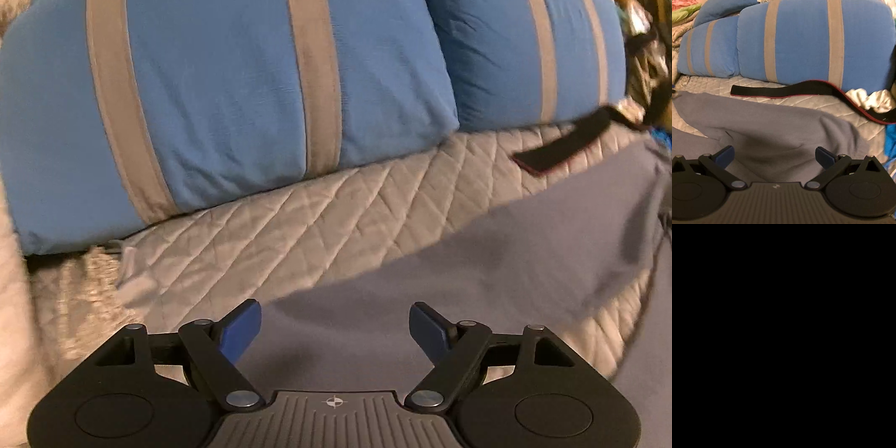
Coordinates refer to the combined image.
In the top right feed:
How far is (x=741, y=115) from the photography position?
37.7cm

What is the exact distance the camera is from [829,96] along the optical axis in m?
0.339

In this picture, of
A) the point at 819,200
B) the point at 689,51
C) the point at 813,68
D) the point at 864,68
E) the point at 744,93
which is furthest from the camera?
the point at 689,51

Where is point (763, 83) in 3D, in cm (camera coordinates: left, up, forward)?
(7.7, 10.8, 47.6)

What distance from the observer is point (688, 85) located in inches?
24.53

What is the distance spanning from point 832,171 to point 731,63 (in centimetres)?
58.3

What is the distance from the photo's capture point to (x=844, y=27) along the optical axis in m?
0.260

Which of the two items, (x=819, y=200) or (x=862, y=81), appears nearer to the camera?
(x=819, y=200)

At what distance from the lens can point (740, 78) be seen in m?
0.532

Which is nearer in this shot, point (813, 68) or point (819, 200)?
point (819, 200)

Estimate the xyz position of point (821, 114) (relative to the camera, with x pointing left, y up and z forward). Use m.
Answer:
(-0.092, -0.005, 0.302)

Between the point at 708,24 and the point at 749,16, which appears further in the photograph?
the point at 708,24

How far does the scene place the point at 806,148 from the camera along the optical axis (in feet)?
0.826

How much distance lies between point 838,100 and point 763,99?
23.1 centimetres

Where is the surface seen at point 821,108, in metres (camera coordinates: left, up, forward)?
(-0.098, 0.009, 0.319)

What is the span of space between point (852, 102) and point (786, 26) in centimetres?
29.6

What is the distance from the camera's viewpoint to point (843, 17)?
24.7cm

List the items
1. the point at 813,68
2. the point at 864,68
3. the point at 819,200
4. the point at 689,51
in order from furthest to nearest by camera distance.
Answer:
the point at 689,51
the point at 813,68
the point at 864,68
the point at 819,200

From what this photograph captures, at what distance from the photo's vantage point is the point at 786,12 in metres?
0.315

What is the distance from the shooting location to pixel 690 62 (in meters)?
0.588

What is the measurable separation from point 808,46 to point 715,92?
410mm

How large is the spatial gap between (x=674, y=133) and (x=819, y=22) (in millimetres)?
576

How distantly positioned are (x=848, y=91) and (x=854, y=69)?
0.066m
